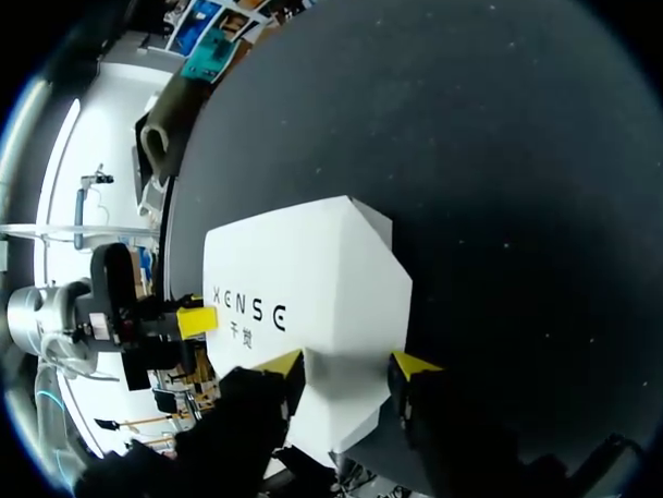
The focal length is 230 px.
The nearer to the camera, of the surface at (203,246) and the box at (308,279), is the box at (308,279).
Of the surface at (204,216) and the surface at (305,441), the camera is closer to the surface at (305,441).
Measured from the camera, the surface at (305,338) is 0.108 metres away.
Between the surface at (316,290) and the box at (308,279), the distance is 0.007 metres.
